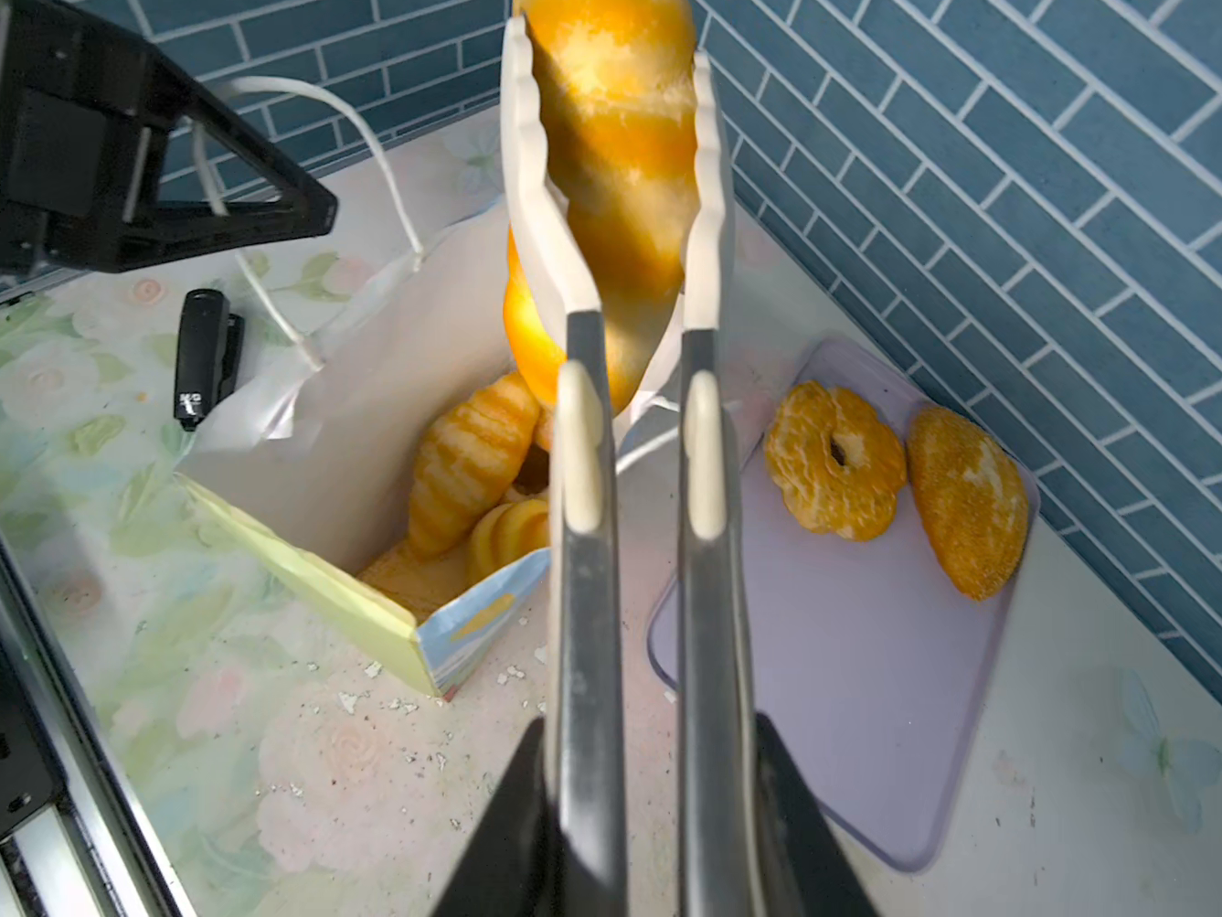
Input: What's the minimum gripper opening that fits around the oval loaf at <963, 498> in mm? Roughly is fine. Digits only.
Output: 90
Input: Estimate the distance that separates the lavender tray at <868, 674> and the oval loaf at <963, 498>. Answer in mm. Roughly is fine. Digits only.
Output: 165
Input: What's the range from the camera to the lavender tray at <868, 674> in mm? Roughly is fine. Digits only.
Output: 528
